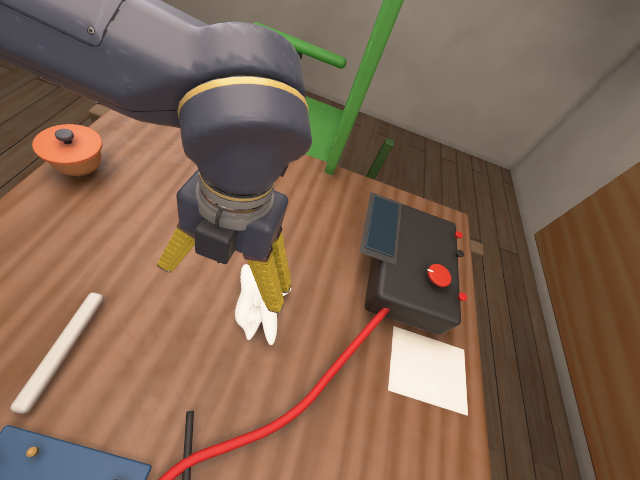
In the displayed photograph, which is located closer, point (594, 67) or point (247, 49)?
point (247, 49)

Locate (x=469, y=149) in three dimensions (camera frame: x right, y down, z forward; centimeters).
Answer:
(126.2, -76.4, 259.4)

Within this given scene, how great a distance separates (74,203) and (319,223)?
0.558 meters

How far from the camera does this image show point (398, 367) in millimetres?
656

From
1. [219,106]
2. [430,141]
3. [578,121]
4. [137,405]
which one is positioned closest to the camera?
[219,106]

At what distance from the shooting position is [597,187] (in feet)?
5.848

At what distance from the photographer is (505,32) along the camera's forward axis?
1932 millimetres

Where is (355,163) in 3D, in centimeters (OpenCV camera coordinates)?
(25.0, -53.9, 216.6)

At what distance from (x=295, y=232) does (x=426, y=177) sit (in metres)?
1.789

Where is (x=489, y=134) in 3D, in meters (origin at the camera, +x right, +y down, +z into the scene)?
(1.355, -0.843, 2.457)

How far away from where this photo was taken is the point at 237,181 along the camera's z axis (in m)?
0.226

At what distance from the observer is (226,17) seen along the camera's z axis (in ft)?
7.296

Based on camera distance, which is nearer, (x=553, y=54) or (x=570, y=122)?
(x=553, y=54)

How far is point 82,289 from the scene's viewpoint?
1.914ft

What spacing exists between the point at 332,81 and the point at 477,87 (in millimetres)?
1064

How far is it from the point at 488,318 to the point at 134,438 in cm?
175.3

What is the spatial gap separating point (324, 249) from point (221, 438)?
1.453 feet

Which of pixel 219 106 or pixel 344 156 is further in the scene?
pixel 344 156

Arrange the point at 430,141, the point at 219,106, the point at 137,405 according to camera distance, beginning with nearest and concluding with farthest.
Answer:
the point at 219,106 < the point at 137,405 < the point at 430,141

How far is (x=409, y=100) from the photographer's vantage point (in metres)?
2.390

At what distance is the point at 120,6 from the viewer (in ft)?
0.570

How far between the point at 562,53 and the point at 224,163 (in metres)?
2.620

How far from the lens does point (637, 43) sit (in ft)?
6.012
